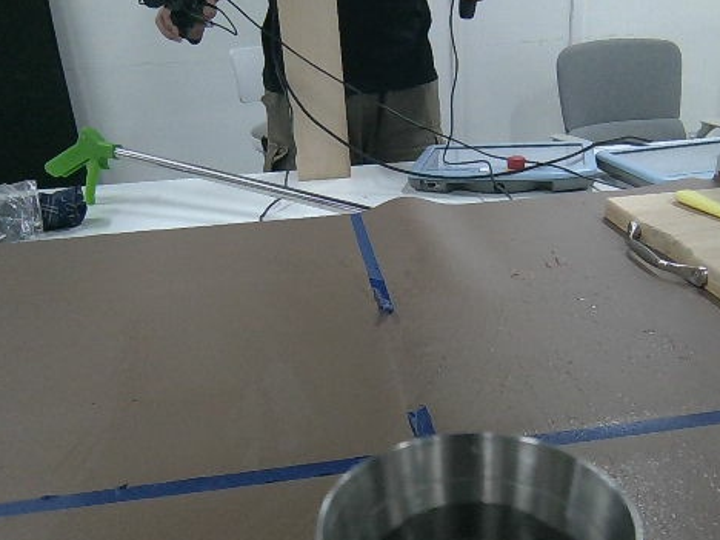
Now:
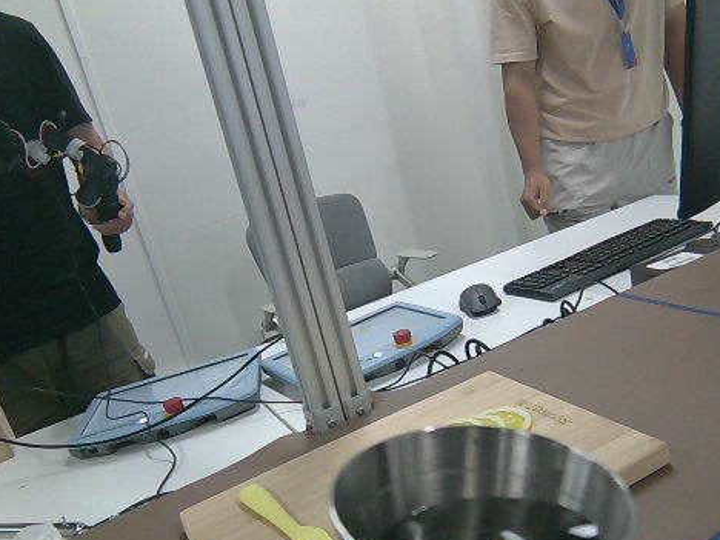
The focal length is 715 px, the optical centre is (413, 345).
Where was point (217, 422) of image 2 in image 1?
[550, 191]
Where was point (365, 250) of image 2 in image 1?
[669, 107]
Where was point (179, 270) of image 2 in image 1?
[474, 81]
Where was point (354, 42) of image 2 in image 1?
out of view
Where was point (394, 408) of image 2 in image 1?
out of view
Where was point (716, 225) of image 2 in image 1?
out of view
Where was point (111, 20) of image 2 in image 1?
out of view
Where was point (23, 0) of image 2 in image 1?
out of view
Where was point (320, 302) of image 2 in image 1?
out of view
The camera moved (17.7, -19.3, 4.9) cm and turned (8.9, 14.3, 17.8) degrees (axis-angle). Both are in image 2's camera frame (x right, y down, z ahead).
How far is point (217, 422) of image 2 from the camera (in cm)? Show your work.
Match in image 1: (550, 191)
Lens distortion: small
Without the rotation = (550, 191) rotated by (-8.9, -14.3, -17.8) degrees = (336, 298)
Shift in y = 298 − 422 = -124 px
Pixels from centre = 298 − 345 = -47 px
Depth = (focal length × move down − pixels from centre × move ahead) / shift = (715 × (-19.3) − (-47) × 4.9) / (-124) = (-13799.5 − (-230.3)) / (-124) = -13569.2 / (-124) = 109.4 cm
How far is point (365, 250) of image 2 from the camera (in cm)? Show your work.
Match in image 1: (669, 107)
Lens distortion: small
Without the rotation = (669, 107) rotated by (-8.9, -14.3, -17.8) degrees = (416, 197)
Shift in y = 197 − 250 = -53 px
Pixels from centre = 197 − 345 = -148 px
Depth = (focal length × move down − pixels from centre × move ahead) / shift = (715 × (-19.3) − (-148) × 4.9) / (-53) = (-13799.5 − (-725.2)) / (-53) = -13074.3 / (-53) = 246.7 cm
